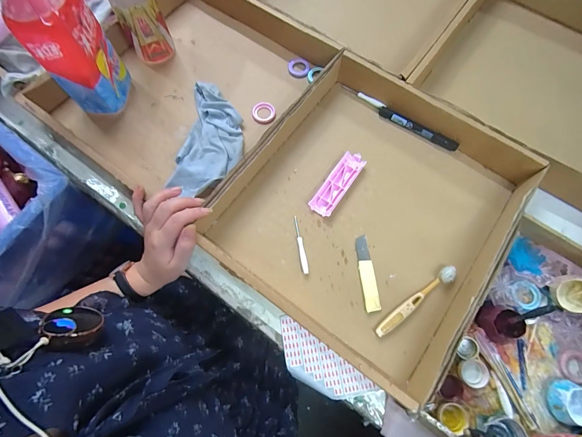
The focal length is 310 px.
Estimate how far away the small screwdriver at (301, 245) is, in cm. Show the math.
Edges: (294, 215), (306, 275)
Actual size parallel to the image plane ≈ 8.5 cm
Apparent size = √((306 − 294)² + (275 − 215)²) = 61 px
Depth = focal length × actual size ÷ apparent size = 310 × 8.5 ÷ 61 = 43.2 cm
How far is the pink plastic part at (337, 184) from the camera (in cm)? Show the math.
Edges: (359, 154), (316, 213)
Actual size parallel to the image plane ≈ 11.0 cm
Apparent size = √((359 − 316)² + (213 − 154)²) = 73 px
Depth = focal length × actual size ÷ apparent size = 310 × 11.0 ÷ 73 = 46.7 cm
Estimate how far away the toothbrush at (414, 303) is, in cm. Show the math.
Edges: (377, 336), (455, 267)
Actual size parallel to the image plane ≈ 13.8 cm
Apparent size = √((455 − 377)² + (336 − 267)²) = 104 px
Depth = focal length × actual size ÷ apparent size = 310 × 13.8 ÷ 104 = 41.1 cm
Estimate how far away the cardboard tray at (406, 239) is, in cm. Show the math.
Edges: (238, 168), (482, 303)
Actual size parallel to the image plane ≈ 39.4 cm
Apparent size = √((482 − 238)² + (303 − 168)²) = 279 px
Depth = focal length × actual size ÷ apparent size = 310 × 39.4 ÷ 279 = 43.8 cm
